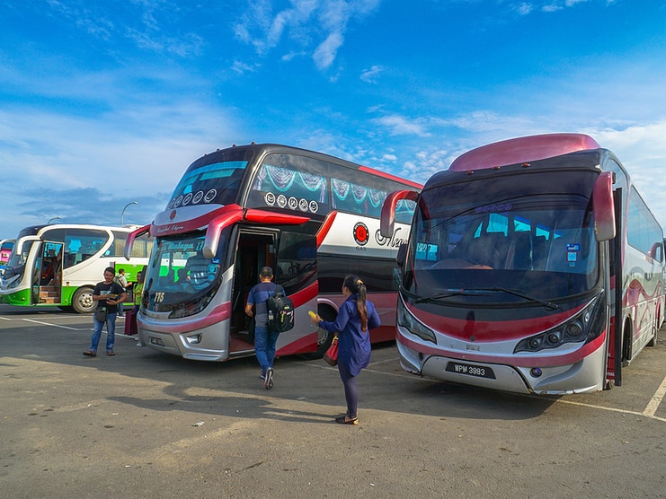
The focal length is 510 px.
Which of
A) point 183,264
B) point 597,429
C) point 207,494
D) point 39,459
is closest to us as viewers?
point 207,494

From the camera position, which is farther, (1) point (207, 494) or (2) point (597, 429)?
(2) point (597, 429)

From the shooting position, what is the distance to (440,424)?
5825 millimetres

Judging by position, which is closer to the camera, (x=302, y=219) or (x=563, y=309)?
(x=563, y=309)

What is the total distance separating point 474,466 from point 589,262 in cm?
284

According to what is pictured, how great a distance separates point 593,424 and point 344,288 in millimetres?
3341

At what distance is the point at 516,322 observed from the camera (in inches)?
233

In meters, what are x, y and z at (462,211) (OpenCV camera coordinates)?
(1.79, -0.53, 6.97)

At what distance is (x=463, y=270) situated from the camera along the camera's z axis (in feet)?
21.6

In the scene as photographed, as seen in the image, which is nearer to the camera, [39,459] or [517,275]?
[39,459]

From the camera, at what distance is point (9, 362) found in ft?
30.9

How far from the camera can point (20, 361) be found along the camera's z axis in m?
9.54

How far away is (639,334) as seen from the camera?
895 cm

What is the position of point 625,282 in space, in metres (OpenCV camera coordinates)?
(4.26, 0.48, 7.27)

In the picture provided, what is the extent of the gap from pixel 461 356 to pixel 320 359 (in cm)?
476

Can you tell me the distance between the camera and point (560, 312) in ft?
18.9

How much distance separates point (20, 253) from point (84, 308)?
306cm

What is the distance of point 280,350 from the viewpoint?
9.20 metres

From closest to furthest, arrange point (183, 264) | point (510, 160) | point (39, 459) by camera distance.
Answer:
1. point (39, 459)
2. point (510, 160)
3. point (183, 264)

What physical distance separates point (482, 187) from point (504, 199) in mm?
423

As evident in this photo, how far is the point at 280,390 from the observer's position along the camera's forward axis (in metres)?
7.49

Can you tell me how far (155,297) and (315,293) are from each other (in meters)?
2.92

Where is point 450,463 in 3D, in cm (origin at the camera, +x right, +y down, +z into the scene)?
(107, 195, 458)
